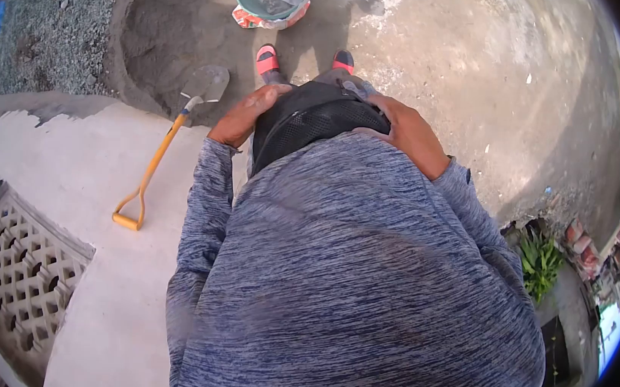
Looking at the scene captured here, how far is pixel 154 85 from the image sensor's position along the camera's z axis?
108.0cm

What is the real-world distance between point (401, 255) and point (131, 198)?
34.12 inches

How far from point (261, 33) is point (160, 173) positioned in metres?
0.892

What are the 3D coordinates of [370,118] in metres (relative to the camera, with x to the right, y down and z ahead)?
(0.088, -0.108, 0.319)

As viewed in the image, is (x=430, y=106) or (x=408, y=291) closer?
(x=408, y=291)

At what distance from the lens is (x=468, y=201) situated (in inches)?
11.35

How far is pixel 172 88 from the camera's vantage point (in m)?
1.165

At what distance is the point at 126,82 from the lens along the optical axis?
1040 millimetres

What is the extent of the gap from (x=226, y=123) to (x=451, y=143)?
1593 millimetres

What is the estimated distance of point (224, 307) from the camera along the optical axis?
0.727ft

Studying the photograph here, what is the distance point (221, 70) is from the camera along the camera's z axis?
112.0 centimetres

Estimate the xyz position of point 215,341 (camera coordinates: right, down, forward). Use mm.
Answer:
(-96, 156, 195)

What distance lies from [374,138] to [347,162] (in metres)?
0.050

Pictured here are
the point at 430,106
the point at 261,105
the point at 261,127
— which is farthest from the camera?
the point at 430,106

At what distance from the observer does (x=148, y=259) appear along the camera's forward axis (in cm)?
53.5

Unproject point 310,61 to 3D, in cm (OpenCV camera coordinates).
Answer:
(1.4, -72.2, 114.4)

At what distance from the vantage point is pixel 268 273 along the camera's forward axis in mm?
240

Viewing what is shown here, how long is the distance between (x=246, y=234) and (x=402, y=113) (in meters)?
0.272

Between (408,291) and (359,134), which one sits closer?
(408,291)

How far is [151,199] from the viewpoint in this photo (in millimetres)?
774

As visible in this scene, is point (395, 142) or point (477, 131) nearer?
point (395, 142)

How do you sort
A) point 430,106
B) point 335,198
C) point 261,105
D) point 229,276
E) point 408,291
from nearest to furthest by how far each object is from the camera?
point 408,291 < point 229,276 < point 335,198 < point 261,105 < point 430,106

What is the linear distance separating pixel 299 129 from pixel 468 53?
138.6cm
